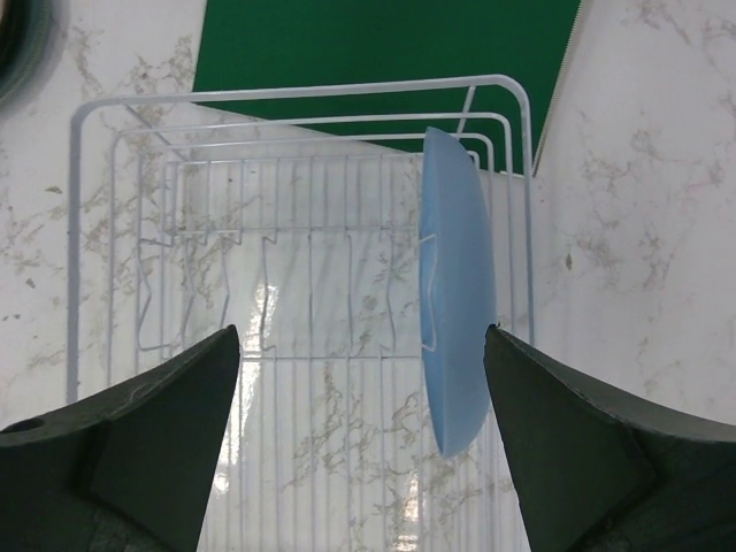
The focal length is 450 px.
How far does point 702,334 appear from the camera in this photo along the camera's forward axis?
374 mm

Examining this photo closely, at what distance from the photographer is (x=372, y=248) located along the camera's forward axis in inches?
15.73

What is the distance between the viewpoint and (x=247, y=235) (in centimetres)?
40.9

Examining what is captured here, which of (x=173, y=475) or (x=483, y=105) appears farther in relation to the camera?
(x=483, y=105)

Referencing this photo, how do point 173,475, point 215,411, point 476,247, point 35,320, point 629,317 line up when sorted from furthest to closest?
point 35,320, point 629,317, point 476,247, point 215,411, point 173,475

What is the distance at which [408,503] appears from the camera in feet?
1.263

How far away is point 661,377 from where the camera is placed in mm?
375

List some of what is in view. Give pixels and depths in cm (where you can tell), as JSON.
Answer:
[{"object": "dish rack", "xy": [75, 230]}, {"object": "light blue plate", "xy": [458, 334], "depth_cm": 20.4}]

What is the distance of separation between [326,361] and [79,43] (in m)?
0.390

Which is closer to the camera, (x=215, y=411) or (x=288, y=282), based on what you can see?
(x=215, y=411)

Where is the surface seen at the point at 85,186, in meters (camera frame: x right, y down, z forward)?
(-0.267, -0.086, 0.424)

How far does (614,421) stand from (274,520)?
39.2 cm

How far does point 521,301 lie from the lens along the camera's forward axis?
0.387 meters

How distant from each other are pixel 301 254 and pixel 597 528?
347 mm

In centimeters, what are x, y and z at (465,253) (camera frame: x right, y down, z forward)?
(4.5, -1.1, 20.4)

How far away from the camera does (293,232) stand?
0.406 metres

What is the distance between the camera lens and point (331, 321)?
39.9 cm

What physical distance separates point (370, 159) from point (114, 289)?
0.266 m
